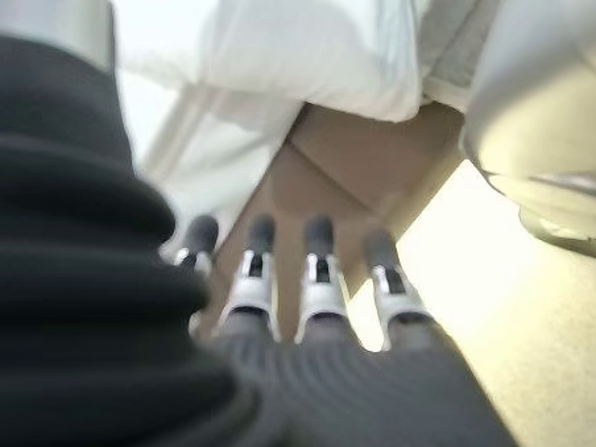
The spot at (253, 116) sits 449 mm from the camera.
The camera sees the spot at (421, 98) at a depth of 385 mm.
The distance from the camera to the spot at (169, 116) is 410 mm.
Relative to the camera, the spot at (394, 96) sits at a depth of 348 mm.
From the viewpoint of this photo, the spot at (236, 141) is 457 mm away.
The spot at (437, 290) lies at roughly 547 mm from the camera.
Along the camera's viewing axis, the spot at (236, 227) is 514 mm out.
